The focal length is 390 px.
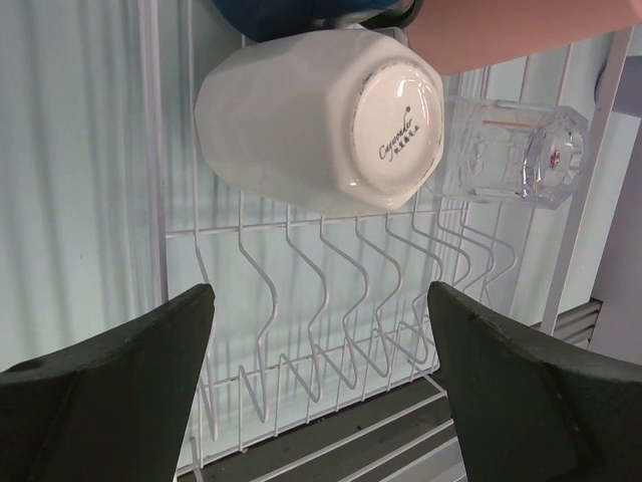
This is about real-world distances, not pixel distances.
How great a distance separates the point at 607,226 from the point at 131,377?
29.12 inches

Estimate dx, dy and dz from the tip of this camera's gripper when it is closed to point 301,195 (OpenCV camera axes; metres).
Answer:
(-0.007, -0.037, 0.008)

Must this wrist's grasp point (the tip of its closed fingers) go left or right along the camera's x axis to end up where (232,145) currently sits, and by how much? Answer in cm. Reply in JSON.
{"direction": "left", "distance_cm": 4.1}

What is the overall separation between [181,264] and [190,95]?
10.3 centimetres

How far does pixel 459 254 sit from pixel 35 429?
408mm

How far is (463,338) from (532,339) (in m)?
0.02

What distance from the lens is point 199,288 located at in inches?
5.39

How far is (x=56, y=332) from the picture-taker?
0.22 metres

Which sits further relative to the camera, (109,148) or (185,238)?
(185,238)

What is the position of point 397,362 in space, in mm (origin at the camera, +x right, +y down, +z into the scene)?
(77, 124, 411)

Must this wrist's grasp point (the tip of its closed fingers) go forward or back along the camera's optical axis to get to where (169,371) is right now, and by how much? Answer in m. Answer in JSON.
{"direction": "back", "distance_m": 0.041}

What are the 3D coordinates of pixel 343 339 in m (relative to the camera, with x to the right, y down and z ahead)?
(0.017, 0.087, 0.355)

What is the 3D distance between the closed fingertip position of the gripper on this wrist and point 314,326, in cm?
18.9

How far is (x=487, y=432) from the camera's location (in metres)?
0.10

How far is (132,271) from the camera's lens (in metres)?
0.23

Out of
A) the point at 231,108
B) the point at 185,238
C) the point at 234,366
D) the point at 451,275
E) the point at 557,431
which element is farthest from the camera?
the point at 451,275

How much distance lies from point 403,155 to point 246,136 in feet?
0.22

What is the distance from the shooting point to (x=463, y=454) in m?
0.11

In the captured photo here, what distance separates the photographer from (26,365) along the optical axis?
7.5 cm

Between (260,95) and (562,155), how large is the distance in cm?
21.4

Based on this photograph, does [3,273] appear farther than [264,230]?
No

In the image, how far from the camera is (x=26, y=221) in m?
0.20

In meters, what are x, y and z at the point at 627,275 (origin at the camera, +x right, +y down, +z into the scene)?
(0.522, 0.054, 0.668)

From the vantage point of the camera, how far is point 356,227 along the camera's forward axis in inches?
12.66

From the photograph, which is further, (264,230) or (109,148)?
(264,230)

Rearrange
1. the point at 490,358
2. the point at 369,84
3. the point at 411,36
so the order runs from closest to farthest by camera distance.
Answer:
1. the point at 490,358
2. the point at 369,84
3. the point at 411,36

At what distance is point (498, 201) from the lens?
28.4 centimetres
